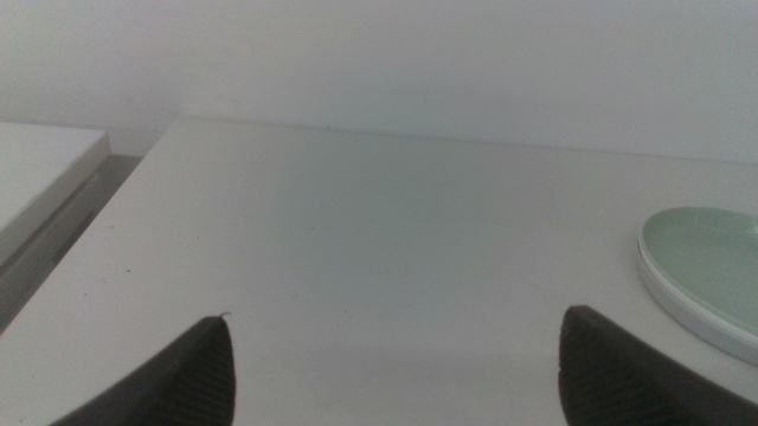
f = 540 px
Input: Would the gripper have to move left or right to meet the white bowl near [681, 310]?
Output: With respect to the fingers, the white bowl near [681, 310] is located on the right.
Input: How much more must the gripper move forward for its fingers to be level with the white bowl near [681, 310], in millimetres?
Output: The axial distance from the jaws to the white bowl near [681, 310] is 230 mm.
